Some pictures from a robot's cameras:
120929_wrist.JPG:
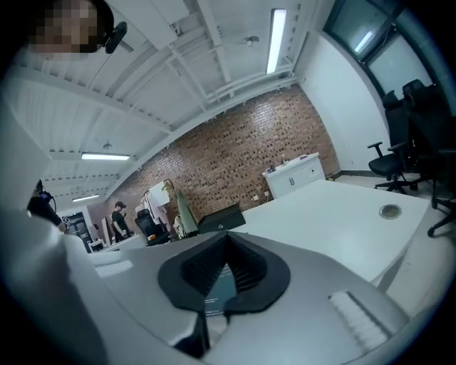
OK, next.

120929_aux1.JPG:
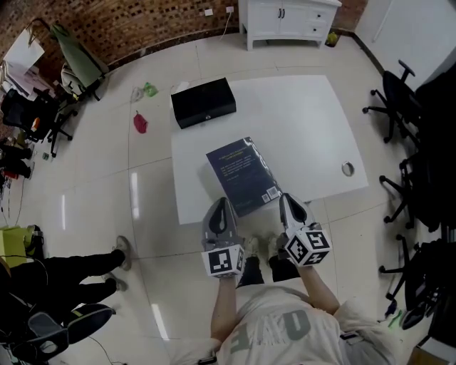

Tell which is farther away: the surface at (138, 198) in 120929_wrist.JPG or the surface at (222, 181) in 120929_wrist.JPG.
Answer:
surface at (138, 198) in 120929_wrist.JPG
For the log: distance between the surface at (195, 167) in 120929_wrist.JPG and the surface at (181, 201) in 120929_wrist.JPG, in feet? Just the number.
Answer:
2.8
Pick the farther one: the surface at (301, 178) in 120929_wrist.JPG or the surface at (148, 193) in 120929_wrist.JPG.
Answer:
surface at (148, 193) in 120929_wrist.JPG
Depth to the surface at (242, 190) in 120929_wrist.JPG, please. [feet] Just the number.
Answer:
7.6
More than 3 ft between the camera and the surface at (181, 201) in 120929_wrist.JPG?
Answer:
Yes
